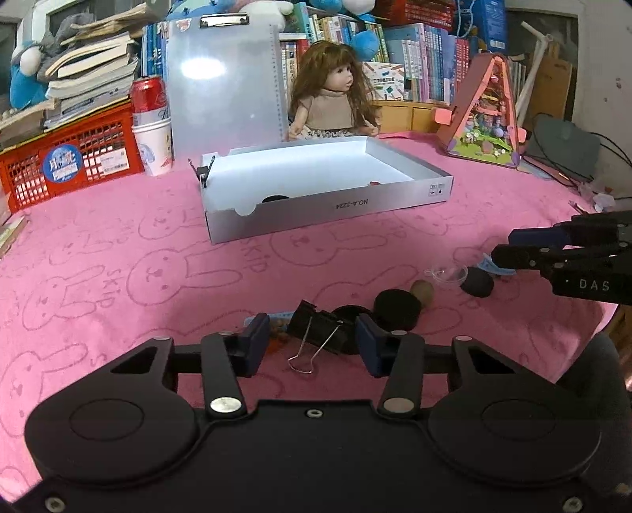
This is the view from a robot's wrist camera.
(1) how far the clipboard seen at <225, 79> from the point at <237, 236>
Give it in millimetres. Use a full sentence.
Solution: The Euclidean distance from the clipboard seen at <225, 79> to the point at <237, 236> measures 371 mm.
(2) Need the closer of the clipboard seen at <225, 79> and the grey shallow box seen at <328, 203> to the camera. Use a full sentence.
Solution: Depth-wise, of the clipboard seen at <225, 79> and the grey shallow box seen at <328, 203>, the nearer is the grey shallow box.
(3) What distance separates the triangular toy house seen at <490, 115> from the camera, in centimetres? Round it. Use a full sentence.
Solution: The range from the camera to the triangular toy house seen at <490, 115> is 49 cm.
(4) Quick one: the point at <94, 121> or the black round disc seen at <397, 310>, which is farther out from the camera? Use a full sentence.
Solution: Between the black round disc seen at <397, 310> and the point at <94, 121>, the more distant from the lens is the point at <94, 121>.
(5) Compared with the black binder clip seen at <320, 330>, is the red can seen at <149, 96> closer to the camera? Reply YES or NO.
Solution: NO
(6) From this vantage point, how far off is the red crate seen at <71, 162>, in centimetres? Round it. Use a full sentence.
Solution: From the lens, the red crate seen at <71, 162> is about 42 cm away.
